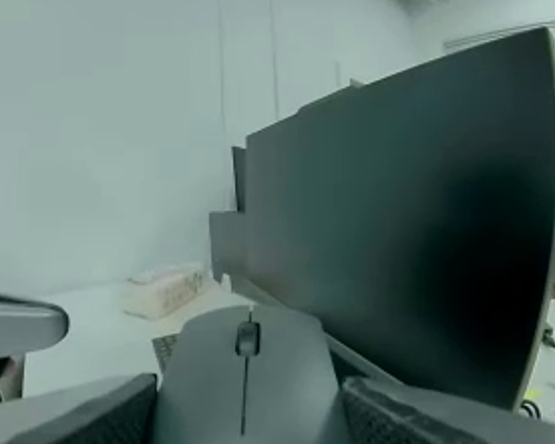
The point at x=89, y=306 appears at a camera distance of 79 cm.
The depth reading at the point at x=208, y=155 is 128 cm.
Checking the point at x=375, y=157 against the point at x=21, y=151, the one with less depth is the point at x=375, y=157.
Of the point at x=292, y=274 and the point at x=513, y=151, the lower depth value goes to the point at x=513, y=151.
